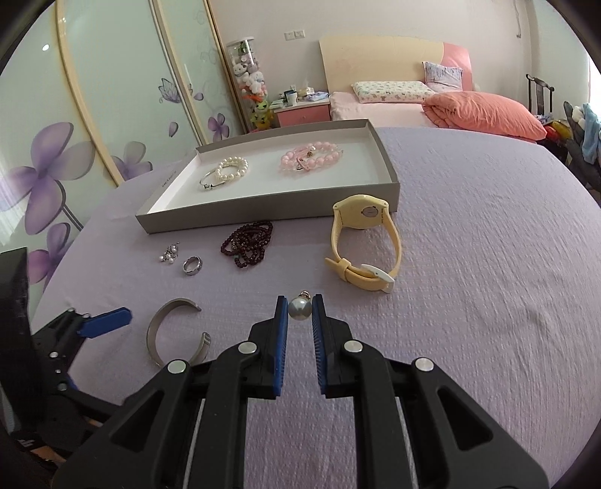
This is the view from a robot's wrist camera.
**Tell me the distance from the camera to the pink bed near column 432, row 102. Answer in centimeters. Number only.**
104.5

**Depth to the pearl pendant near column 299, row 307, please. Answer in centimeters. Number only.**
11.9

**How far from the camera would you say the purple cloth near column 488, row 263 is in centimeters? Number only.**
15.2

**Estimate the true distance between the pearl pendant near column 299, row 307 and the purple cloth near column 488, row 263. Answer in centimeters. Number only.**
16.9

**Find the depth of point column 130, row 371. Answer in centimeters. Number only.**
14.3

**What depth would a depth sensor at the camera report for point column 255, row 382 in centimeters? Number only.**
6.4

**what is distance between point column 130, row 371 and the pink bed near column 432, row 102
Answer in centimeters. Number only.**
164.4

